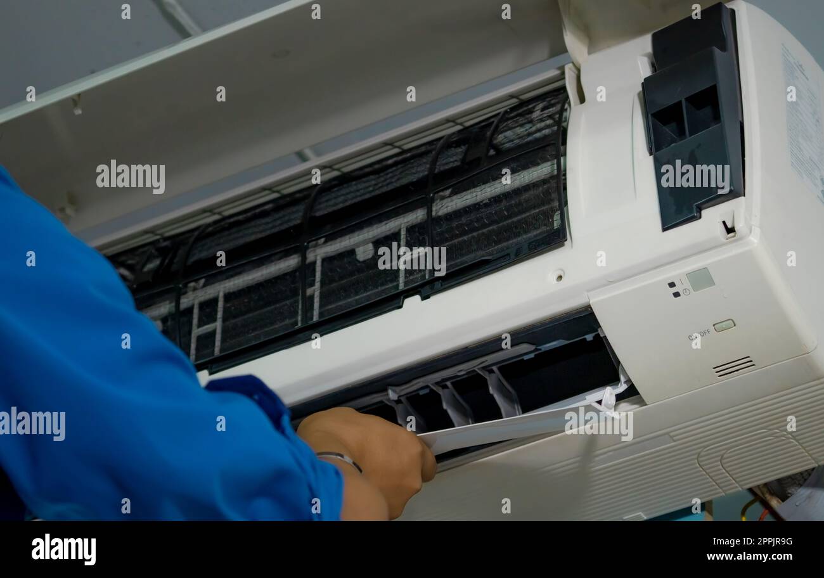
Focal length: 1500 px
3D distance between the air outlet opening at x=489, y=378 and the dirty mesh filter at x=360, y=239 ... 17 centimeters
the air outlet opening at x=489, y=378 distance from viewpoint ... 123 centimeters
